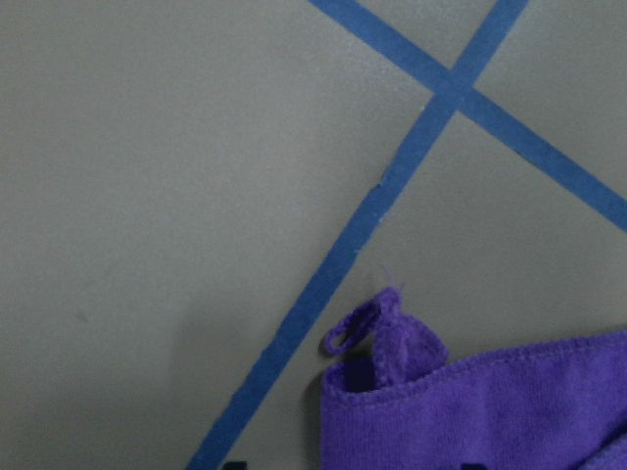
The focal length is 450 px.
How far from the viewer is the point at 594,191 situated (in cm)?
16.8

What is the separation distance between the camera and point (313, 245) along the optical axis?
0.158 m

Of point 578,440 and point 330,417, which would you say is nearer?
point 330,417

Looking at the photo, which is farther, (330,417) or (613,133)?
(613,133)

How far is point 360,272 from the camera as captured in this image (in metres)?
0.160

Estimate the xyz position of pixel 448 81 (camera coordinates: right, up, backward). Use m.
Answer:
(0.047, 0.054, -0.161)

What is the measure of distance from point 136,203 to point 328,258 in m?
0.068

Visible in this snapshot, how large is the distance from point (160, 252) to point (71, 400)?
0.058 meters

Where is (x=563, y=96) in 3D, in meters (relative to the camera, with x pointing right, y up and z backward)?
(0.091, 0.050, -0.166)

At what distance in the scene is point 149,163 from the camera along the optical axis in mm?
152

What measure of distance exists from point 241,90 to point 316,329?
3.41 inches

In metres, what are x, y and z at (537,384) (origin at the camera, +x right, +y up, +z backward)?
(0.080, -0.055, -0.163)

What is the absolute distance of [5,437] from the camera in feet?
0.490

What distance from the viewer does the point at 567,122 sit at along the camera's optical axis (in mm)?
166

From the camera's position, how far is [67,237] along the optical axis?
150 mm

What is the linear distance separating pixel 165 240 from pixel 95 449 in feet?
0.245

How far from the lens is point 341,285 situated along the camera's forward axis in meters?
0.160

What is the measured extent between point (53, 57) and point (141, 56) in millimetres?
28

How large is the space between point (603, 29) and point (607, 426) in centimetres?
14.7

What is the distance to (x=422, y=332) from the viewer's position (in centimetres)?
15.5
